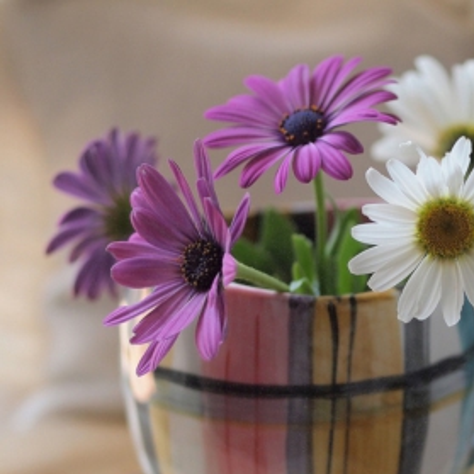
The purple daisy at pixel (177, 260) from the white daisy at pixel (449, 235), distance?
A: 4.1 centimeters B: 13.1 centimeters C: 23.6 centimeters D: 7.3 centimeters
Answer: D
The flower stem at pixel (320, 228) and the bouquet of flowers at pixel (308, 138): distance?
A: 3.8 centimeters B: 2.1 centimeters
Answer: A
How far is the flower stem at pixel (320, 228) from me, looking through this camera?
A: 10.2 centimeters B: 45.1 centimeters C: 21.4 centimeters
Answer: B
